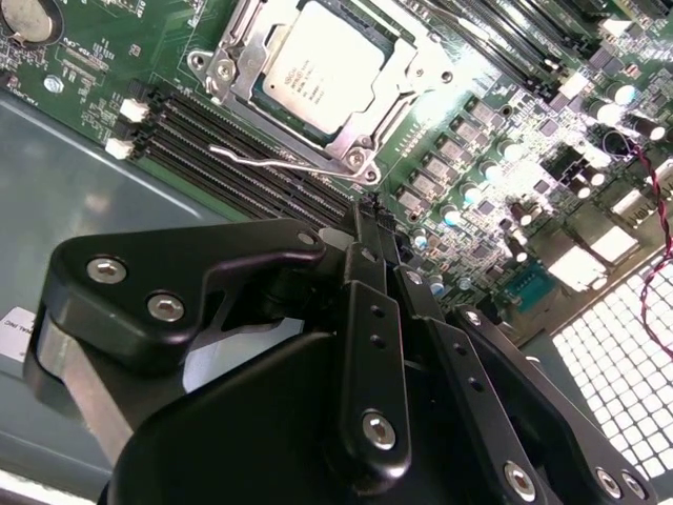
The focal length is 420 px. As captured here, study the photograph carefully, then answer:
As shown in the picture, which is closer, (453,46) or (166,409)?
(166,409)

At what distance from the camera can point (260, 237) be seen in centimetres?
10.2

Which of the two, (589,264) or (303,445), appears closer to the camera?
(303,445)

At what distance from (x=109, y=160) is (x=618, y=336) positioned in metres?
0.248

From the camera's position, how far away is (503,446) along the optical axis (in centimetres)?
7.0

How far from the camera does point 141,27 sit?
0.579 ft

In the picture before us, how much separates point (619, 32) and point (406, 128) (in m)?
0.087

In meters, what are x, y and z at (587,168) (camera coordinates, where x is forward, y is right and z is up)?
(0.193, 0.118, 0.038)

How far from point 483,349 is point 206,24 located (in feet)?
0.549

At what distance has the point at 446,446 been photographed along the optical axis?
0.075 m

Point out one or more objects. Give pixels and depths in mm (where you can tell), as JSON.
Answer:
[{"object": "cpu cover", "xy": [243, 75], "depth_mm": 178}, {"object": "thin wire locking lever", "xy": [276, 163]}]

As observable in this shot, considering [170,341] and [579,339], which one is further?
[579,339]

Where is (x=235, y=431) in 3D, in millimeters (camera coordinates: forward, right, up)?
(62, -15, -27)

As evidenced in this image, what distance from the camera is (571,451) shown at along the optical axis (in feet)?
0.269

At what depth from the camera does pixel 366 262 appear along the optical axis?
0.385 ft

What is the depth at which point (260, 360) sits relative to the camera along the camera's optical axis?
3.04 inches

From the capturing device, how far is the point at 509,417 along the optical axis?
0.096 metres

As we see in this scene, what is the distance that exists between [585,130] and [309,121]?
0.127 metres
